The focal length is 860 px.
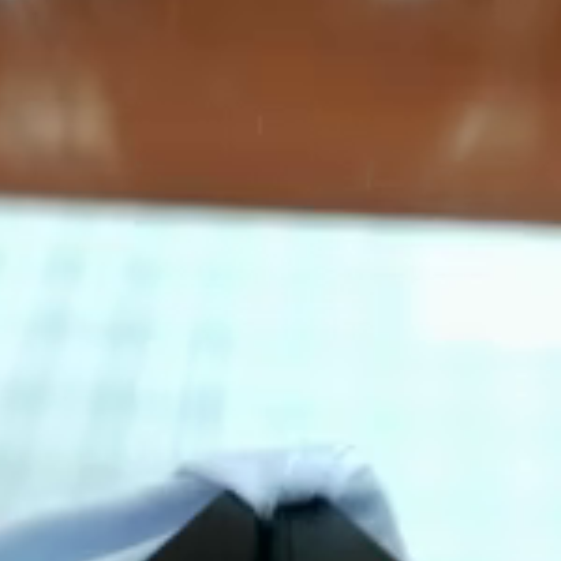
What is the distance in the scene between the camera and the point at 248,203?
35.49 inches

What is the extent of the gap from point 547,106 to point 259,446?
0.537 meters

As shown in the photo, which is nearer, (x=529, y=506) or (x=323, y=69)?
(x=529, y=506)

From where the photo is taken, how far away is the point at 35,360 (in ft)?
2.563

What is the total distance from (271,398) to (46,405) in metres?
0.200

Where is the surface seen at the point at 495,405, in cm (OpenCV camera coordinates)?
(18.9, 11.1, 75.6)

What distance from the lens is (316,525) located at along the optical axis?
15.8 cm

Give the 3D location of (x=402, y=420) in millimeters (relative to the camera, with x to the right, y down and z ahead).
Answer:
(106, 123, 745)

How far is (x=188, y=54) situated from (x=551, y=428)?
0.613 meters

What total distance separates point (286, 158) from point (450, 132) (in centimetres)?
18.7

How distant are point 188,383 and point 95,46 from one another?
50.1 centimetres

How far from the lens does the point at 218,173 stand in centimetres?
93.0

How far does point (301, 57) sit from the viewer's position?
1.046 metres

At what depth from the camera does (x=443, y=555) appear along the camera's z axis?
0.666 m

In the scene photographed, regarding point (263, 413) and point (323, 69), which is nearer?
point (263, 413)

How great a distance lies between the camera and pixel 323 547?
5.80 inches

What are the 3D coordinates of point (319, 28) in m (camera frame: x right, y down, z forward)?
(0.048, -0.311, 1.080)

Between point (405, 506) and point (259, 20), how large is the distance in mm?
657

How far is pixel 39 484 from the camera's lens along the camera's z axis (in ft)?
2.317

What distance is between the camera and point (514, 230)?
0.883m
